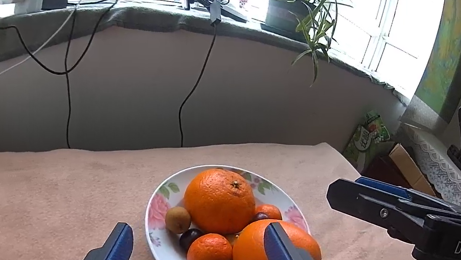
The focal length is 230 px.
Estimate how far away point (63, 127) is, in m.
0.40
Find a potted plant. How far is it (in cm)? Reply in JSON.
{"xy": [305, 11], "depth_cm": 39.1}
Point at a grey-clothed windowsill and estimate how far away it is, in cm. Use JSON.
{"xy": [166, 16], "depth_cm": 35.0}
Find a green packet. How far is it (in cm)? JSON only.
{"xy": [369, 140], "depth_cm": 68.0}
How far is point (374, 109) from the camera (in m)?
0.69
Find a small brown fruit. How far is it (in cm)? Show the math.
Pixel: (176, 218)
Edges: (178, 206), (178, 234)
Size in pixels = 234 - 206 = 28 px
Physical size ≈ 2.7 cm
Depth = focal length * physical size / size in pixels = 230 * 2.7 / 28 = 22.2 cm
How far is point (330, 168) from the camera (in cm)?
40.4
